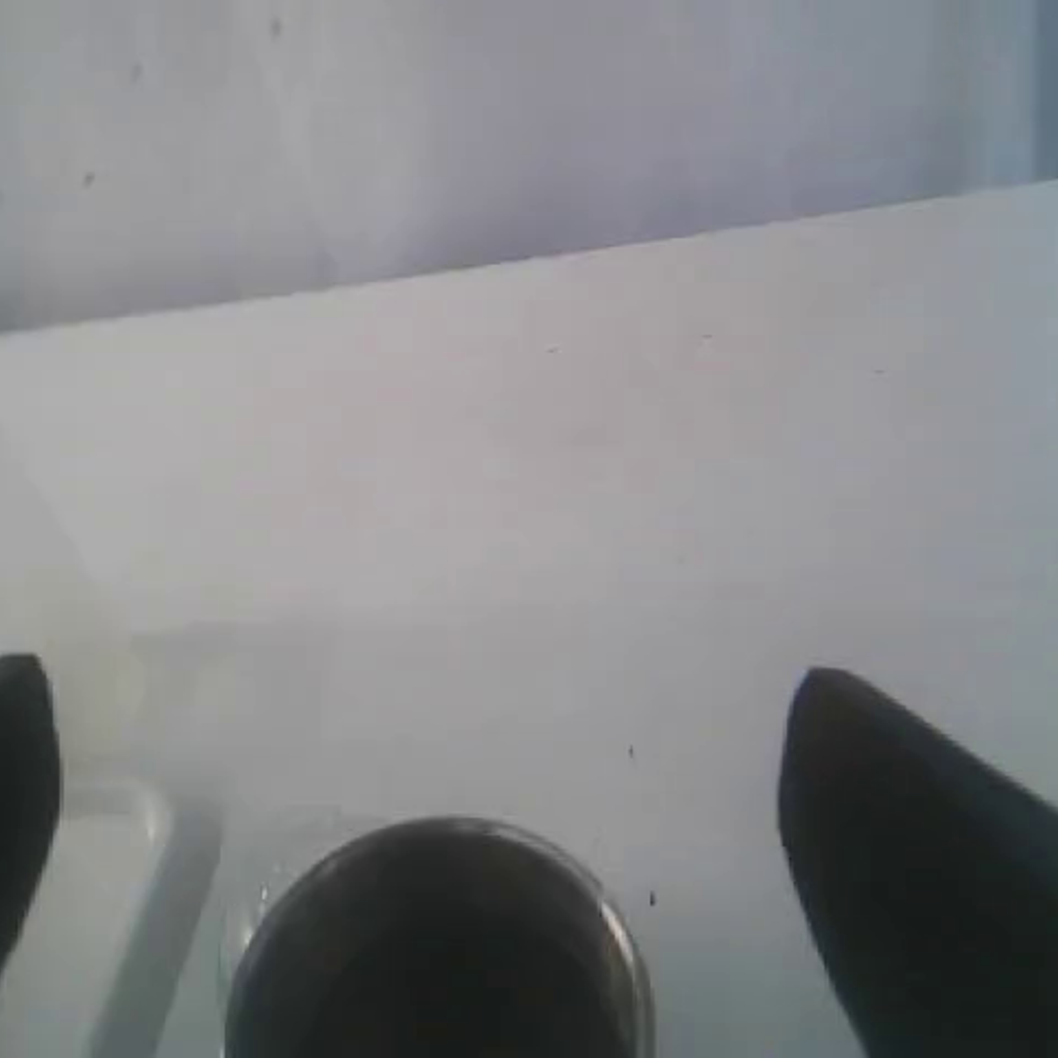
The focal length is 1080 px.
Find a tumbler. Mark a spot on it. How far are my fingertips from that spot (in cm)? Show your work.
Where the fingertips would meet: at (423, 786), depth ≈ 12.0 cm
Tumbler: at (435, 951), depth ≈ 26.7 cm
Forward = object depth - fingertip depth = 26.7 - 12.0 = 14.7 cm
Right of the fingertips ≈ 0.5 cm
Down from the fingertips ≈ 8.1 cm
Straight-line distance = √(forward² + right² + down²) = √(14.7² + 0.5² + 8.1²) = 16.8 cm
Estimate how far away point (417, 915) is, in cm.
26.5
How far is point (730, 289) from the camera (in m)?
0.64
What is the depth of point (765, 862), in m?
0.37
